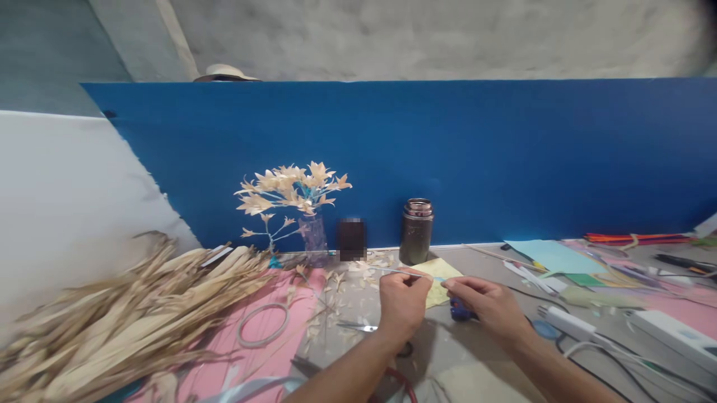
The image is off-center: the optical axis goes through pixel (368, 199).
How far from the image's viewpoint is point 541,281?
1.433 feet

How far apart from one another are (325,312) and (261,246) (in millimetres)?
359

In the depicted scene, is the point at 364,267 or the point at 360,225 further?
the point at 360,225

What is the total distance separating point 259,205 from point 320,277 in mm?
310

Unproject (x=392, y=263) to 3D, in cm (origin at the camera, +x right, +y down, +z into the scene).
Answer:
(6.9, 24.7, 51.6)

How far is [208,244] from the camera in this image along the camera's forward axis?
54.6 cm

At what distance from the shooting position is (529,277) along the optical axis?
45.1 centimetres

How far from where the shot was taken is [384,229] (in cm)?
62.8

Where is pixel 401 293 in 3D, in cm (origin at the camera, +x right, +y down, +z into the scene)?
(4.7, 17.5, 25.0)

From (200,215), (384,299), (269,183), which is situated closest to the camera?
(384,299)

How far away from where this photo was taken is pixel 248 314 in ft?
1.202

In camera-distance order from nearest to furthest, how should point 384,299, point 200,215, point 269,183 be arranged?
1. point 384,299
2. point 269,183
3. point 200,215

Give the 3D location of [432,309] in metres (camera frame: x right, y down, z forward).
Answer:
(0.134, 0.306, 0.372)

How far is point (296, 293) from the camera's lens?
0.414 metres

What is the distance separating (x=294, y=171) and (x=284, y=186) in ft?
0.189

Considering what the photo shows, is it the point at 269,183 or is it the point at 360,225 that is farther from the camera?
the point at 360,225

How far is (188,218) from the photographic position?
50.2 cm

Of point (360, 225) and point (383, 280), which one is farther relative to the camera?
point (360, 225)

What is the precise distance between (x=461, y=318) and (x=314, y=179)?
461 millimetres

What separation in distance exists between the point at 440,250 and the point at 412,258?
5.70 inches

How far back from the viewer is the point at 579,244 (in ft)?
1.927

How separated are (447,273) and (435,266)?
3.9 cm

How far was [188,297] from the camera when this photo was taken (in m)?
0.330
